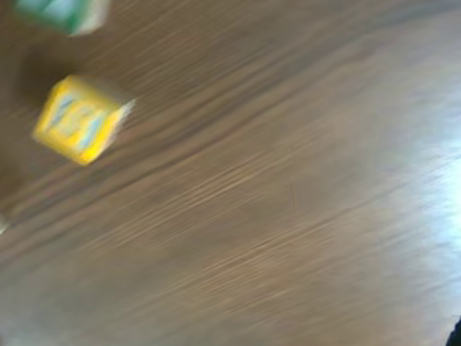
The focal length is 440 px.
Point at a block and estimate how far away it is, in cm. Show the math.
Pixel: (88, 107)
Opposite edges: (49, 99), (114, 135)
Size in the image = sqrt((114 - 49)^2 + (135 - 99)^2) = 74 px
Real size: about 3.5 cm
Distance = focal length * real size / size in the image = 440 * 3.5 / 74 = 20.8 cm
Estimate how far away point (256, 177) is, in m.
0.245
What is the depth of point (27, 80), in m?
0.235
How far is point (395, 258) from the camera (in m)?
0.257
